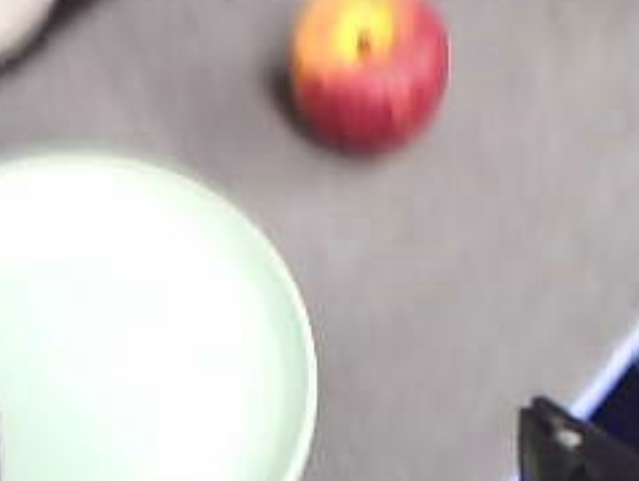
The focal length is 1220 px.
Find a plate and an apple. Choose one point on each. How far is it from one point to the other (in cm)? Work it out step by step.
Plate: pixel (57, 388), depth ≈ 49.7 cm
Apple: pixel (369, 60), depth ≈ 52.6 cm
Gap across the image ≈ 18.9 cm
Depth gap = 52.6 - 49.7 = 2.9 cm
Straight-line distance = √(gap across the image² + depth gap²) = √(18.9² + 2.9²) = 19.1 cm
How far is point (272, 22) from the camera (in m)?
0.609
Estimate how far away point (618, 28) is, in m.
0.615
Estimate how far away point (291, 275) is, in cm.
53.6
